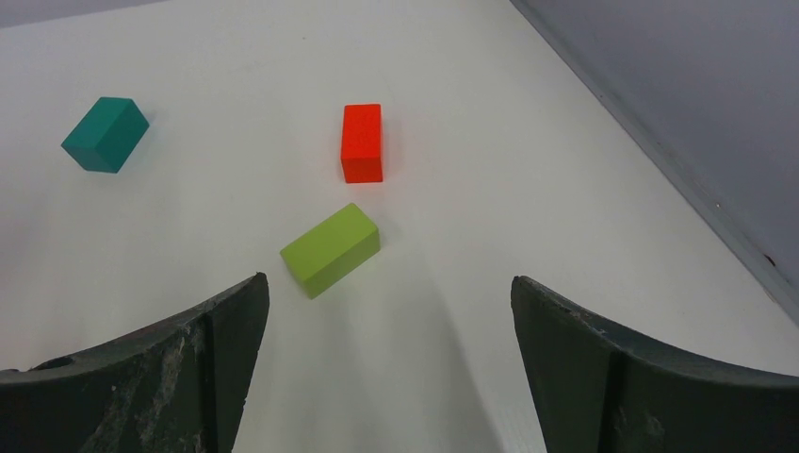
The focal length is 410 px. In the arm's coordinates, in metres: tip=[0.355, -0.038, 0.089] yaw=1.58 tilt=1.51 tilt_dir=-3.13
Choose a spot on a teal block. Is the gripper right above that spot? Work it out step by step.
Teal block: pixel (104, 137)
Where the gripper would land: (397, 356)
Error right in the image ≈ -0.197 m
Error up in the image ≈ 0.138 m
Image right, in the arm's axes = (cos(yaw), sin(yaw)) = (cos(1.58), sin(1.58)) = (-0.009, 1.000)
Image up, in the arm's axes = (-sin(yaw), cos(yaw)) = (-1.000, -0.009)
Move = error right × image right + error up × image up = -0.197 × (-0.009, 1.000) + 0.138 × (-1.000, -0.009) = (-0.136, -0.198) m
Target = tip + move = (0.355, -0.038) + (-0.136, -0.198) = (0.219, -0.236) m
Distance to move = √((-0.136)² + (-0.198)²) = 0.240 m
Lined up (within 0.02 m)? 0.240 ≥ 0.02, so no
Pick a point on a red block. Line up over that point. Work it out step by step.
Red block: pixel (362, 136)
Where the gripper would land: (397, 356)
Error right in the image ≈ -0.023 m
Error up in the image ≈ 0.132 m
Image right, in the arm's axes = (cos(yaw), sin(yaw)) = (cos(1.58), sin(1.58)) = (-0.009, 1.000)
Image up, in the arm's axes = (-sin(yaw), cos(yaw)) = (-1.000, -0.009)
Move = error right × image right + error up × image up = -0.023 × (-0.009, 1.000) + 0.132 × (-1.000, -0.009) = (-0.132, -0.024) m
Target = tip + move = (0.355, -0.038) + (-0.132, -0.024) = (0.223, -0.062) m
Distance to move = √((-0.132)² + (-0.024)²) = 0.134 m
Lined up already (within 0.02 m)? 0.134 ≥ 0.02, so no
